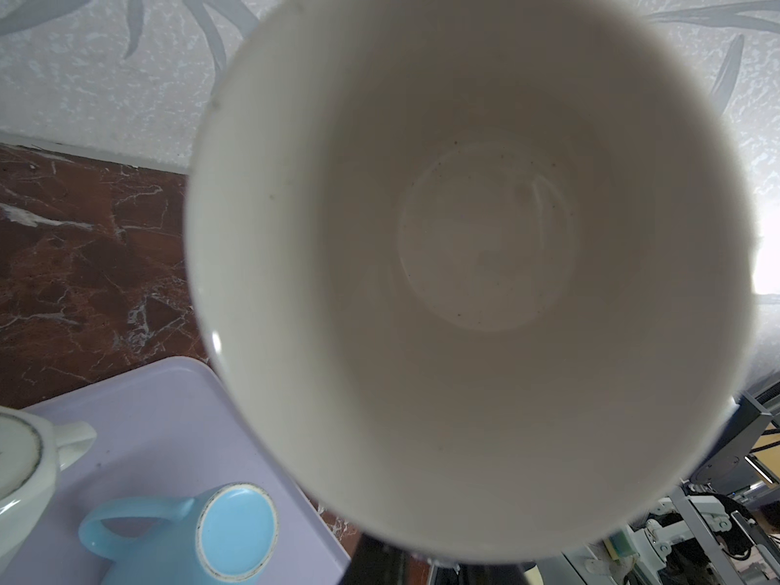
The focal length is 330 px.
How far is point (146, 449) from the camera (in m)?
0.301
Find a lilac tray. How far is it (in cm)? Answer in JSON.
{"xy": [175, 443], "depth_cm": 32.1}
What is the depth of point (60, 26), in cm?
36.2
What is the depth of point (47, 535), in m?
0.229
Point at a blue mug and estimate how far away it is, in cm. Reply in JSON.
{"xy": [214, 535], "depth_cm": 21.5}
